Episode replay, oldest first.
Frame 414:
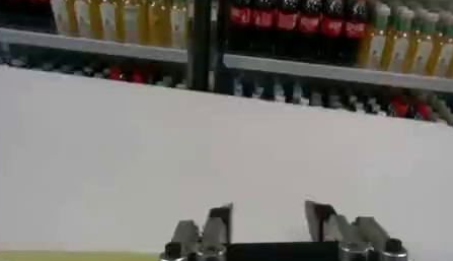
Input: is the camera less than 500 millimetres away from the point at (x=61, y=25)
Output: no
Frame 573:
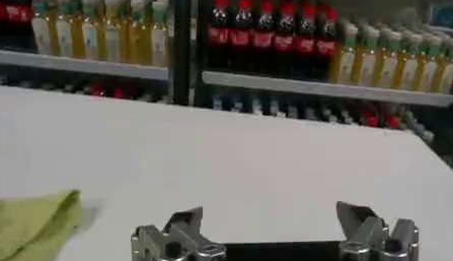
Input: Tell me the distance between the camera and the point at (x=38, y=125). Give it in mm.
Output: 535
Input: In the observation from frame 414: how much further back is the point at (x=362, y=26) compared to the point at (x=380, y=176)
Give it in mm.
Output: 610
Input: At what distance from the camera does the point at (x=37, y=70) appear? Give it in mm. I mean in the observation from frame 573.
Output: 1387
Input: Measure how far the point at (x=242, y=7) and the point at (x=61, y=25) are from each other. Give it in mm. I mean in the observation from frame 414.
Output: 572
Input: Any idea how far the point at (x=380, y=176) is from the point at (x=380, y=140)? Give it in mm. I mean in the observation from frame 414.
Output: 103
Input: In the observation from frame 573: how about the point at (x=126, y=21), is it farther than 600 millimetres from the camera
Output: yes
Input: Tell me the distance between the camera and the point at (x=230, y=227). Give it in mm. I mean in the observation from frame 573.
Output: 350
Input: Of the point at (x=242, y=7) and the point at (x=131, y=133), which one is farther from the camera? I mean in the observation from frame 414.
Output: point at (x=242, y=7)
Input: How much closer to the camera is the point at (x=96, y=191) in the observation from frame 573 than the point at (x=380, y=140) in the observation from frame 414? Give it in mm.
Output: 95
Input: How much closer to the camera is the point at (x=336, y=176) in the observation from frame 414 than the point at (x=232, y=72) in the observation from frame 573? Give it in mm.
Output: 736
